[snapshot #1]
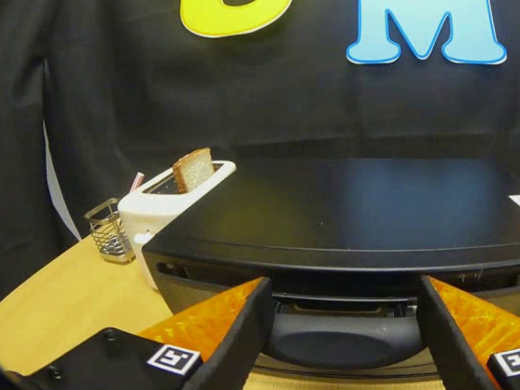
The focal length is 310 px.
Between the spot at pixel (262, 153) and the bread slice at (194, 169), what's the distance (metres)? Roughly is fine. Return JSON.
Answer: {"value_m": 0.23}
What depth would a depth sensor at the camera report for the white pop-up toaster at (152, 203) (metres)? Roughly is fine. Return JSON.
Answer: {"value_m": 0.35}
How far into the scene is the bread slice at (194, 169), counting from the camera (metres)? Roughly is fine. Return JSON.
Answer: {"value_m": 0.44}
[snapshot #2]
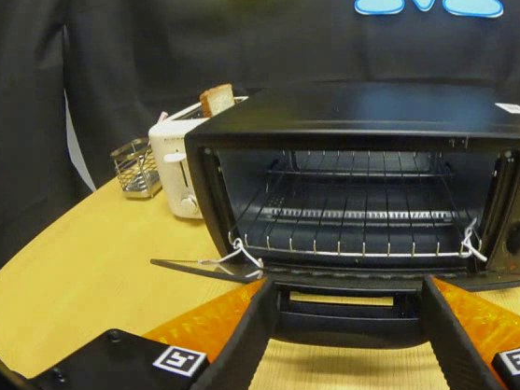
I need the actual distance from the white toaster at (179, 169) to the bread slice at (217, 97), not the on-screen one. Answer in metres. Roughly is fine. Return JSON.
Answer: {"value_m": 0.15}
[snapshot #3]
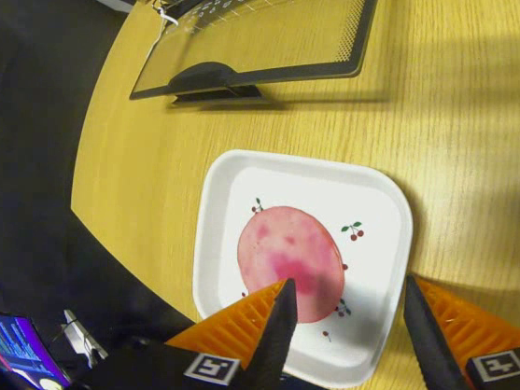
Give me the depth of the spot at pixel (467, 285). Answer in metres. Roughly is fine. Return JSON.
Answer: {"value_m": 0.13}
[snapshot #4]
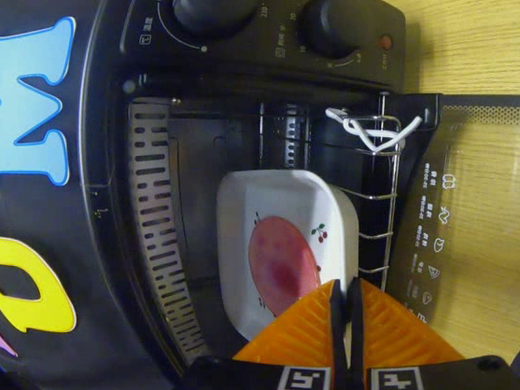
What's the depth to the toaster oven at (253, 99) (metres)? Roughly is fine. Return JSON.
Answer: {"value_m": 0.14}
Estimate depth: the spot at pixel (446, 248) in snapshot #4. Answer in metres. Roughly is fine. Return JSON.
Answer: {"value_m": 0.16}
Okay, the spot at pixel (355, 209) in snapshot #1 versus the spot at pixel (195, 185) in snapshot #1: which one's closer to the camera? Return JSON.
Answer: {"value": "spot at pixel (355, 209) in snapshot #1"}
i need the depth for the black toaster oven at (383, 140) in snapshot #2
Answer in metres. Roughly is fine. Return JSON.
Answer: {"value_m": 0.19}
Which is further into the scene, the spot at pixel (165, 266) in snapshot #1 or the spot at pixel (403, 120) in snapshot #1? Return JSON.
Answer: {"value": "spot at pixel (403, 120) in snapshot #1"}
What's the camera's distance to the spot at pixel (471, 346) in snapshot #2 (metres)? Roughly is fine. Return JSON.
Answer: {"value_m": 0.07}
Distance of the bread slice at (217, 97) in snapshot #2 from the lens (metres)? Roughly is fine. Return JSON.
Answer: {"value_m": 0.46}
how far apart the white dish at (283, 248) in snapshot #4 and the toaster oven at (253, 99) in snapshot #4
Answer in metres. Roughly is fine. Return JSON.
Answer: {"value_m": 0.11}
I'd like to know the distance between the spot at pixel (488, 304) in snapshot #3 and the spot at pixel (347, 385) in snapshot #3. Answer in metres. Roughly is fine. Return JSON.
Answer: {"value_m": 0.10}
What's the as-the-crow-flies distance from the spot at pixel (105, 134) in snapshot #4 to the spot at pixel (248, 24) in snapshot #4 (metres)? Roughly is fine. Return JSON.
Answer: {"value_m": 0.08}
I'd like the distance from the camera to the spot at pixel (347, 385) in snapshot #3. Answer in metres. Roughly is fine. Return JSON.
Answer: {"value_m": 0.15}
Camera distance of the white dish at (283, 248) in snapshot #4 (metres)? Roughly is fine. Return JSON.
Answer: {"value_m": 0.20}
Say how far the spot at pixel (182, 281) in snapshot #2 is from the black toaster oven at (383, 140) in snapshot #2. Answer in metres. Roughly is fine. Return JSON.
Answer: {"value_m": 0.29}
